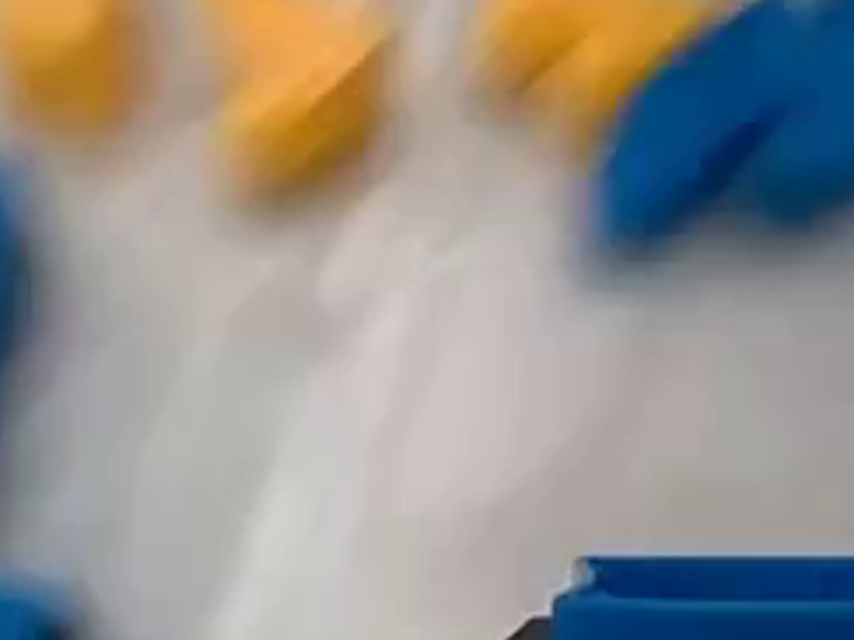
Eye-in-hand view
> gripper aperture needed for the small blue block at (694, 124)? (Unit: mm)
Around 36 mm, I'd say.
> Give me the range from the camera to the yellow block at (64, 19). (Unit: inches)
It's 12.5 in away.
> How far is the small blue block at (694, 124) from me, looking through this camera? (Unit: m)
0.332 m or so.
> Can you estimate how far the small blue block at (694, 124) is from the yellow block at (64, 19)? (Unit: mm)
I get 181 mm.
